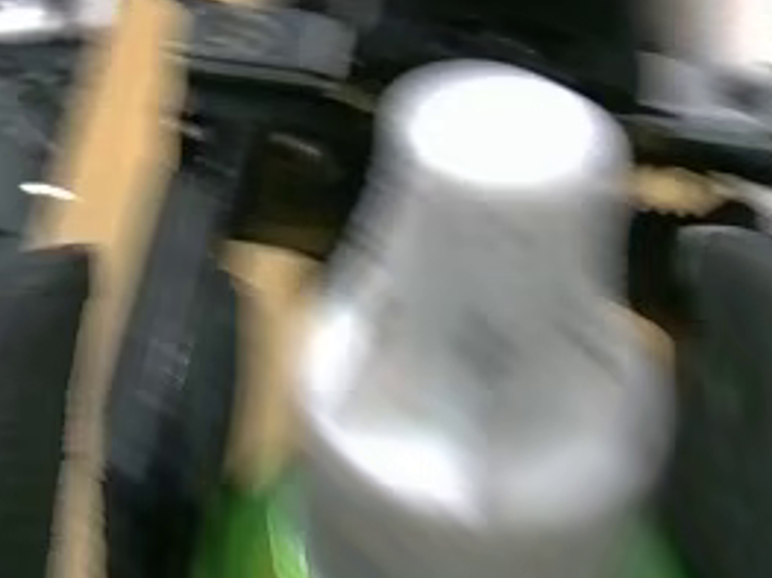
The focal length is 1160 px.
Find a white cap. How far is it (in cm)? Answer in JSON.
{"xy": [485, 412], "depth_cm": 8.7}
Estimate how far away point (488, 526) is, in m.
0.087
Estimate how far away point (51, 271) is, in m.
0.094
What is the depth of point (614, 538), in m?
0.090
